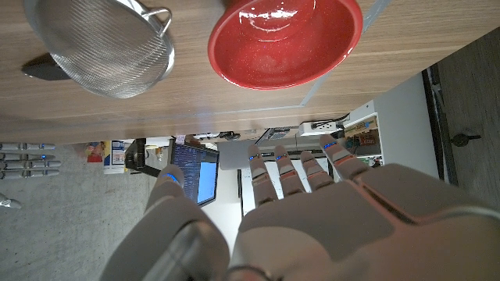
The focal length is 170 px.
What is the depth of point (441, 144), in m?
1.415
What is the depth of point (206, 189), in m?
1.240
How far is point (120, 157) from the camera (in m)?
1.120
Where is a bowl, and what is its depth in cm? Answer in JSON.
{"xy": [285, 41], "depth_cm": 24.9}
